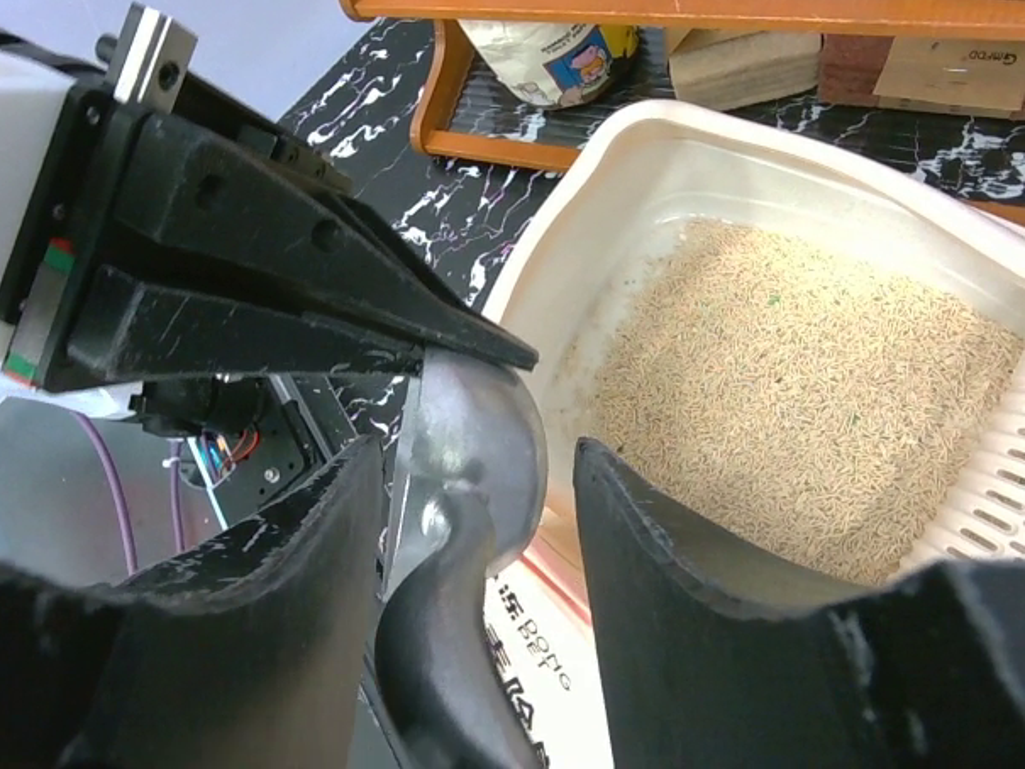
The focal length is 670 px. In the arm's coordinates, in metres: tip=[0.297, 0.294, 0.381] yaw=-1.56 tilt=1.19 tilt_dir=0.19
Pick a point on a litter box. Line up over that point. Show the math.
Litter box: at (670, 163)
Spot straight below the gripper: (501, 462)
Gap right in the image ~ 0.016 m
Gap up in the image ~ 0.252 m
Image right, in the arm's axes = (cos(yaw), sin(yaw)) = (cos(-1.56), sin(-1.56)) = (0.011, -1.000)
Image up, in the arm's axes = (-sin(yaw), cos(yaw)) = (1.000, 0.011)
Move = gap right * image right + gap up * image up = 0.016 * (0.011, -1.000) + 0.252 * (1.000, 0.011) = (0.252, -0.013) m
New position = tip + move = (0.297, 0.294) + (0.252, -0.013) = (0.549, 0.281) m
Length of the move = sqrt(0.252**2 + (-0.013)**2) = 0.252 m
Already lined up (within 0.02 m)? 0.252 >= 0.02, so no
